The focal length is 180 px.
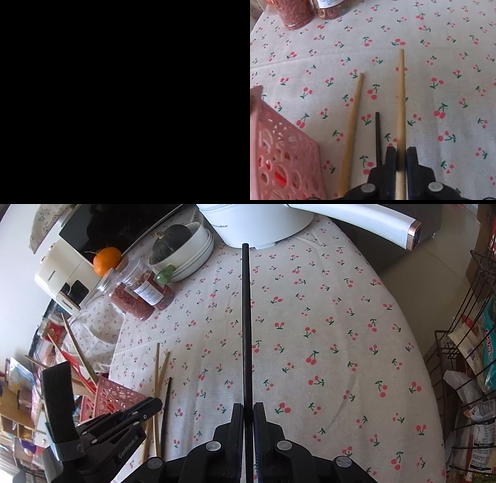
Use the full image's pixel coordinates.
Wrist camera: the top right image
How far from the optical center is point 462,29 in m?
0.224

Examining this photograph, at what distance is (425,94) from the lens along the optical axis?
18.4 centimetres

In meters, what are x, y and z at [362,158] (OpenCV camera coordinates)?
(-0.011, 0.054, 0.163)

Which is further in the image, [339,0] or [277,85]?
[339,0]

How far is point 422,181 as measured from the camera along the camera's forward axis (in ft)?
0.255

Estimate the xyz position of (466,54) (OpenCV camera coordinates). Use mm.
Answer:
(117, -60, 203)

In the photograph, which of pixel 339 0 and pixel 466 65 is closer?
pixel 466 65

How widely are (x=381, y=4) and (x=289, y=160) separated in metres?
0.259

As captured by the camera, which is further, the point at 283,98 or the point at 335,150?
the point at 283,98

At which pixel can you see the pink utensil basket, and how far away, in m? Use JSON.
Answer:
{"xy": [262, 166], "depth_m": 0.078}

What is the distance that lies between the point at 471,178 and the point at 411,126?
0.258 ft

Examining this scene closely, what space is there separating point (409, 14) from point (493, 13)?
0.157 metres

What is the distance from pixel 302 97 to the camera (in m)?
0.202

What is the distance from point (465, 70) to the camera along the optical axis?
0.192 metres

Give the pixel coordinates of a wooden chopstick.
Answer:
(400, 111)

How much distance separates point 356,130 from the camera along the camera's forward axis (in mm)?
176

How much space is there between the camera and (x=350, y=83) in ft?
0.662

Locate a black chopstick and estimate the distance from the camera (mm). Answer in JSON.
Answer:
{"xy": [377, 134], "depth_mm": 170}

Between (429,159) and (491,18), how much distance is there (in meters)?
0.254

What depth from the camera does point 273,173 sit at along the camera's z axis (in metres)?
0.086

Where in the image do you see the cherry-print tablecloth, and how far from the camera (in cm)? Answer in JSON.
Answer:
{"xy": [481, 99], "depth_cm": 17.3}
